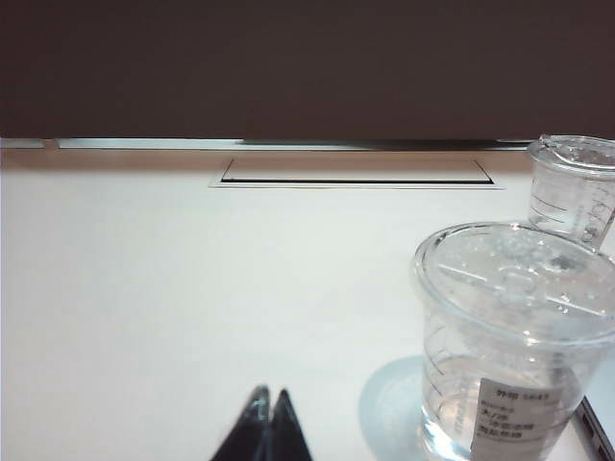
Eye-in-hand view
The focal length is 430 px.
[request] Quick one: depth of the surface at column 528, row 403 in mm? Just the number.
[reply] 180
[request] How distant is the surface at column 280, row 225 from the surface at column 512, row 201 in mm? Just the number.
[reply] 296
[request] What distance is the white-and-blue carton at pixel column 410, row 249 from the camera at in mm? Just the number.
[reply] not visible
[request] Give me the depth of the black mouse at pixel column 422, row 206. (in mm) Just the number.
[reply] not found
